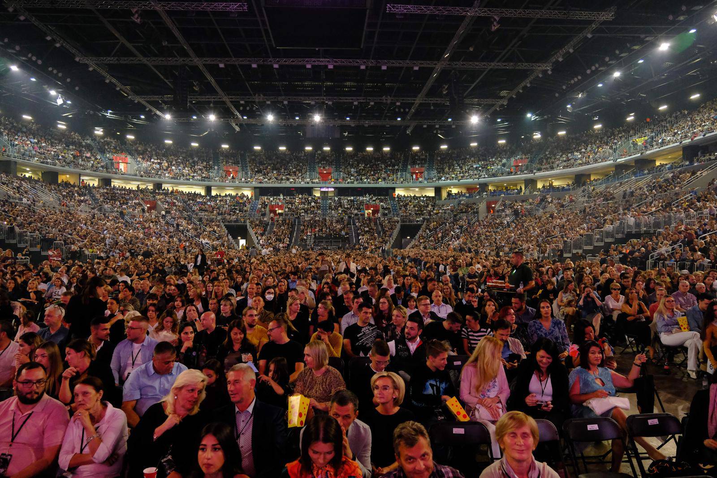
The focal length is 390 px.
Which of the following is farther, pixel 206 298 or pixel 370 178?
pixel 370 178

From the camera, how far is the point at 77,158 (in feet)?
98.2

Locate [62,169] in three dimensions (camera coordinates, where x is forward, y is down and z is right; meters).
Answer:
(28.70, -5.16, -21.87)

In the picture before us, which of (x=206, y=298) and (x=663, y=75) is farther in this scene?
(x=663, y=75)

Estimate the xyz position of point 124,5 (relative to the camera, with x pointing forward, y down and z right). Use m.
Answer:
(11.55, -6.96, -6.96)

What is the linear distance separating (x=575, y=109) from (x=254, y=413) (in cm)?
3154

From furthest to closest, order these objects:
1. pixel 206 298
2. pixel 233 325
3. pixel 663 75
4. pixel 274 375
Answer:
pixel 663 75 > pixel 206 298 > pixel 233 325 > pixel 274 375

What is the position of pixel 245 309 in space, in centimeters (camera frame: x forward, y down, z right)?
(480, 87, -139)

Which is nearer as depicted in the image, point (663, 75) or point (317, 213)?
point (663, 75)

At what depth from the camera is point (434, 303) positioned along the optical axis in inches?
253

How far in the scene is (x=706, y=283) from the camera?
7691mm

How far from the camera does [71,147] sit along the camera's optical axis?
3011 centimetres

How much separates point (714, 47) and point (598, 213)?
878 cm

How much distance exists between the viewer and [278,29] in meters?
13.4

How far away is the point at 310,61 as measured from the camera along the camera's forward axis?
15656 millimetres

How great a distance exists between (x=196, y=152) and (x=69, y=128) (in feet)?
35.0

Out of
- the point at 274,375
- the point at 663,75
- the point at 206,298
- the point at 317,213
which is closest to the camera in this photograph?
the point at 274,375

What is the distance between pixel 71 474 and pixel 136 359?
1.43 metres

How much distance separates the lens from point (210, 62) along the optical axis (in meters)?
15.7

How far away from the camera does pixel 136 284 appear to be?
850 centimetres

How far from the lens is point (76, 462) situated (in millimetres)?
2643

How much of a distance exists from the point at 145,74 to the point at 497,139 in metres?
31.6

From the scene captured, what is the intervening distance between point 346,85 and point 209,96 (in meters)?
7.14
